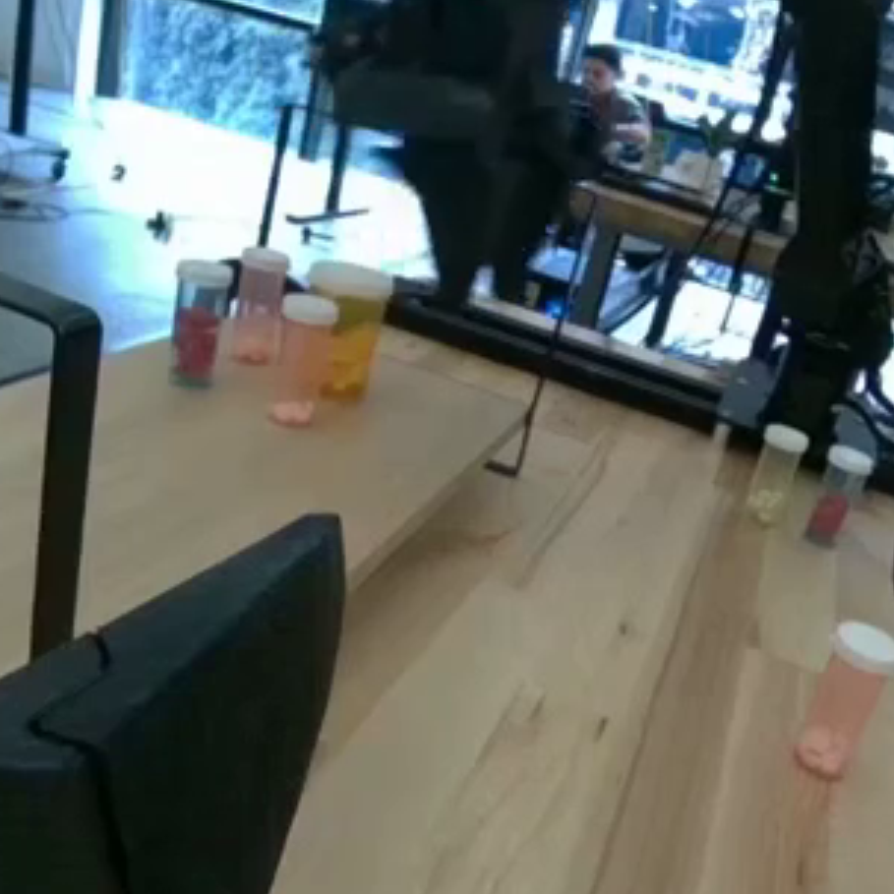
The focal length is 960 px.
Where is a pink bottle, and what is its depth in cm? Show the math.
Location: (865, 653)
Endpoints: (805, 766), (875, 629)
Size in the image = √((875 - 805)² + (766 - 629)²) = 154 px
Actual size ≈ 6.4 cm
Depth = focal length · actual size / size in the image = 960 · 6.4 / 154 = 39.9 cm
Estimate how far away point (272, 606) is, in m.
0.085
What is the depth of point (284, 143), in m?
3.831
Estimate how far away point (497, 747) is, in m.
0.360
